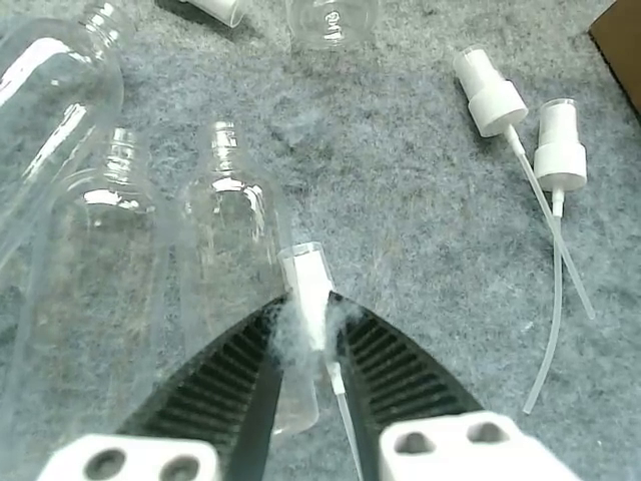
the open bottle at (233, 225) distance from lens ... 19 cm.
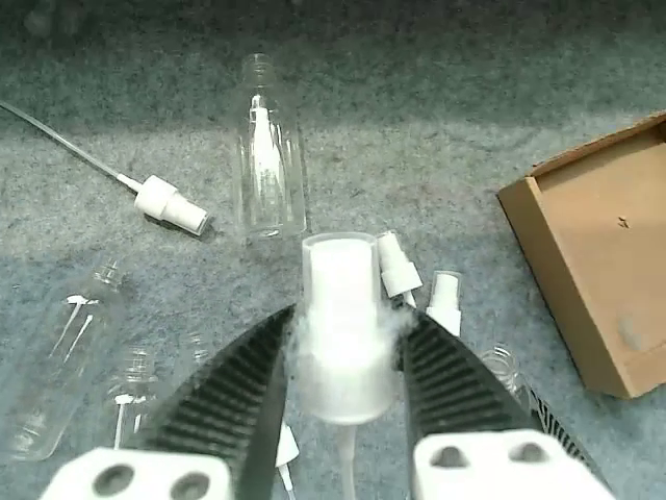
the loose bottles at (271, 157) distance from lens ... 31 cm.
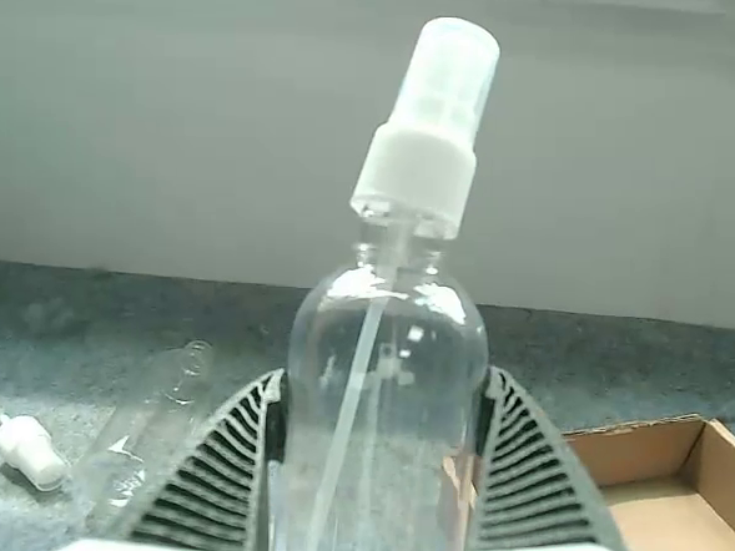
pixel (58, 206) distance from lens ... 48 cm.
